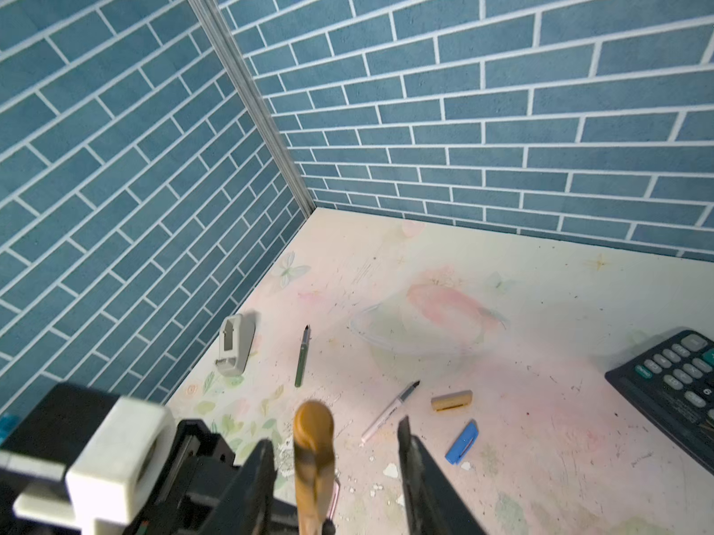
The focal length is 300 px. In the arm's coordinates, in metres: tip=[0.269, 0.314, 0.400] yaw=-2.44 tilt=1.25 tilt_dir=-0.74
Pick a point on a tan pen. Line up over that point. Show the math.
Tan pen: pixel (312, 493)
Spot straight below the gripper: (330, 452)
Error right in the image ≈ -0.011 m
Error up in the image ≈ -0.007 m
Image right, in the arm's axes = (cos(yaw), sin(yaw)) = (cos(-2.44), sin(-2.44)) = (-0.764, -0.645)
Image up, in the arm's axes = (-sin(yaw), cos(yaw)) = (0.645, -0.764)
Move = error right × image right + error up × image up = -0.011 × (-0.764, -0.645) + (-0.007) × (0.645, -0.764) = (0.004, 0.012) m
New position = tip + move = (0.269, 0.314) + (0.004, 0.012) = (0.273, 0.326) m
Length of the move = √(0.004² + 0.012²) = 0.013 m
Already lined up (within 0.02 m)? 0.013 < 0.02, so yes
